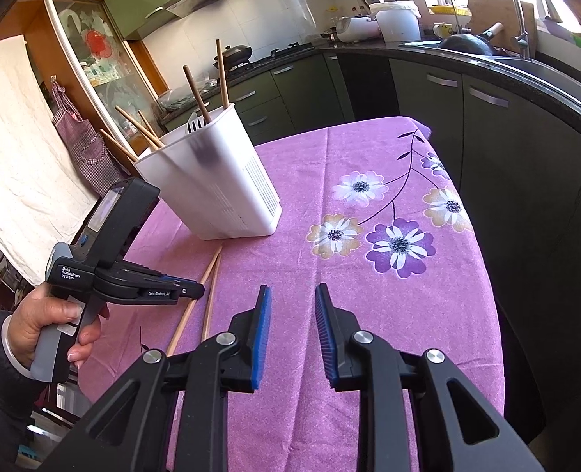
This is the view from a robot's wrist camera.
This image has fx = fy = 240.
Which is more close to camera, the pink-purple tablecloth seen at x=291, y=181 or the slotted utensil holder seen at x=221, y=181?
the slotted utensil holder

Find the real distance, not the image one, between the spot at x=412, y=115 and the slotted utensil holder seen at x=221, y=181. [millimeters] A rough figure will do.
877 millimetres

What's the camera's distance to the spot at x=420, y=89? [millimeters] A rough figure will do.
625 millimetres

How much distance separates the camera from the spot at x=393, y=118? [millimeters] A rough figure will do.
402 millimetres

how much behind the spot at x=298, y=439 is the spot at x=426, y=151
[millimeters] A rough figure will do.
166 millimetres

Does the gap between the lens and the spot at x=271, y=178 exceed 920 millimetres?
nope

Along the optical axis, what's the offset from the spot at x=412, y=115 to the spot at x=337, y=40? [millimeters] A rough figure will do.
609 millimetres

